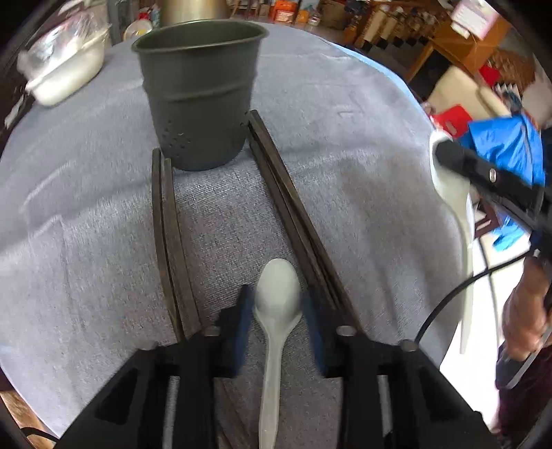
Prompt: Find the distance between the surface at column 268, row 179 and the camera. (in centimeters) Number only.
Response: 16.1

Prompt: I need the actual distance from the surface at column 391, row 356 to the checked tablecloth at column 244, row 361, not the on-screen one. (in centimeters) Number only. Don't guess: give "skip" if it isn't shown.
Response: skip

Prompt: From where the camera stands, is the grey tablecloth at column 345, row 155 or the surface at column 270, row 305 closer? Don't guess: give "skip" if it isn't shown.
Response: surface at column 270, row 305

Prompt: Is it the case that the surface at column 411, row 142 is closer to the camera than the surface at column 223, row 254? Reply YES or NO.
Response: NO

